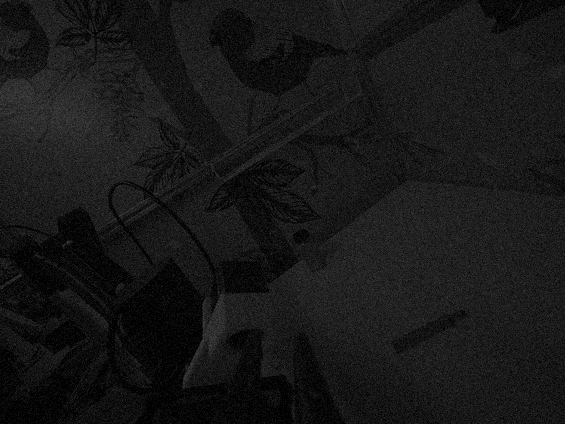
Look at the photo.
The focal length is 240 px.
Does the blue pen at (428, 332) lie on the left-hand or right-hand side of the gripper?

Going by the photo, right.

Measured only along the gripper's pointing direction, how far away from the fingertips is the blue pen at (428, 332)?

0.180 m or so.

